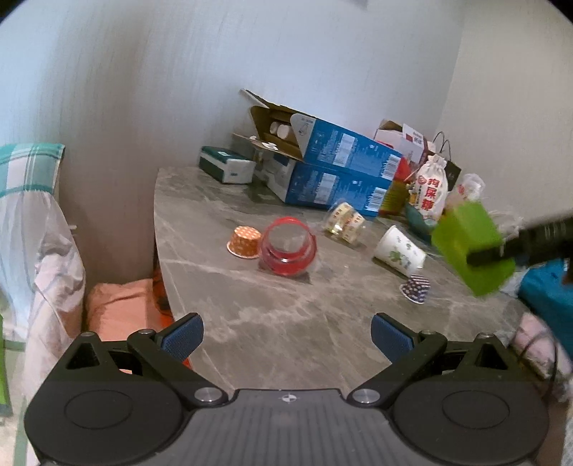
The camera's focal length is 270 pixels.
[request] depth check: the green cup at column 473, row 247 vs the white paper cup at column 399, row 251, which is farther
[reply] The white paper cup
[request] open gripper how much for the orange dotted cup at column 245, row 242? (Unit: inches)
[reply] Approximately 1.6 in
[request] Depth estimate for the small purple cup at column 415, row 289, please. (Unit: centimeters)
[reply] Approximately 37.3 cm
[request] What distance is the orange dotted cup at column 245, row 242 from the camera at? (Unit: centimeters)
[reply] Approximately 34.4 cm
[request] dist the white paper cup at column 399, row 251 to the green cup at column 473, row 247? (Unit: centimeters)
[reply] Approximately 22.2 cm
